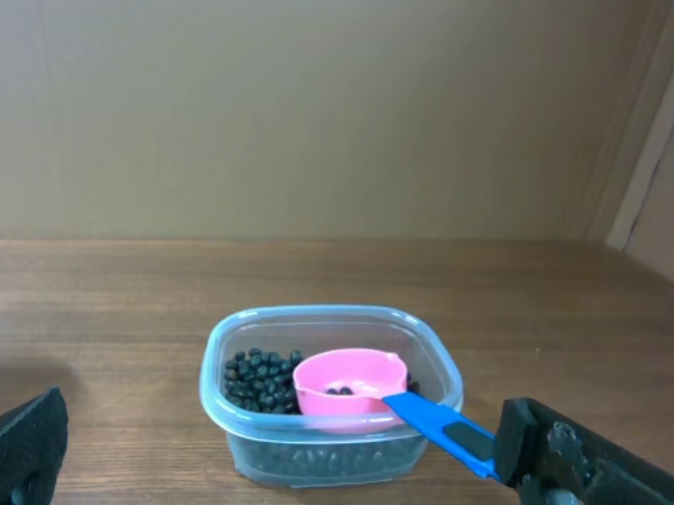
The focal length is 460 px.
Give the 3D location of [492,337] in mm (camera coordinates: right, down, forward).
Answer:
(152, 84, 468)

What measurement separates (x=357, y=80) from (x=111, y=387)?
1.437 feet

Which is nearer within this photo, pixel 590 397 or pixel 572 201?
pixel 590 397

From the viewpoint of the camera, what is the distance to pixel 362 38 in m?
0.545

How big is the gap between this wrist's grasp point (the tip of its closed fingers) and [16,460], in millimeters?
50

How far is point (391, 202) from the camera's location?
0.646 metres

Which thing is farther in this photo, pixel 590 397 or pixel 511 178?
pixel 511 178

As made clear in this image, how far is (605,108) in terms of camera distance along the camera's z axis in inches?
25.22

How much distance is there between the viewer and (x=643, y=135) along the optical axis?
0.666 metres

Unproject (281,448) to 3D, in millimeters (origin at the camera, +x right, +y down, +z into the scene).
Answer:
(-32, 111, 255)

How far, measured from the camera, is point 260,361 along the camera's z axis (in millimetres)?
326

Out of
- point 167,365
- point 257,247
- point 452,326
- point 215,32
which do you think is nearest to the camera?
point 167,365

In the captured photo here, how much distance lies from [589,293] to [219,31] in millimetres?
531

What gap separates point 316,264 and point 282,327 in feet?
0.789

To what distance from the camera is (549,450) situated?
0.279 ft

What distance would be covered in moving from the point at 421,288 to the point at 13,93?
533mm

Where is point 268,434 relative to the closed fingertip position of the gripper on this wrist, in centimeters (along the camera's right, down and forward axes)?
(-2.7, 6.3, 14.8)

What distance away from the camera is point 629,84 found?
63.2cm

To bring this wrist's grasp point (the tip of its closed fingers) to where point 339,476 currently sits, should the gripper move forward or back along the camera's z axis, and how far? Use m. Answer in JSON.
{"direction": "forward", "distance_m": 0.184}

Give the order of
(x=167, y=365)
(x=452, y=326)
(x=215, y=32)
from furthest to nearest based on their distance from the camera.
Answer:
(x=215, y=32), (x=452, y=326), (x=167, y=365)

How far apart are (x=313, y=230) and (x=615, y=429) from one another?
1.323 feet

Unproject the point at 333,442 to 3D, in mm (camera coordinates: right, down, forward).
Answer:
(-2, 102, 245)

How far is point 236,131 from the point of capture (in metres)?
0.564

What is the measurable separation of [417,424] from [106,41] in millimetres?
516

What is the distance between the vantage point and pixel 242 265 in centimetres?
55.5

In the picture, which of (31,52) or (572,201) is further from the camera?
(572,201)

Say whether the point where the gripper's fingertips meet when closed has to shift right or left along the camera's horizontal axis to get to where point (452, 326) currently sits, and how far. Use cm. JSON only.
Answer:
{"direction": "right", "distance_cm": 12.7}
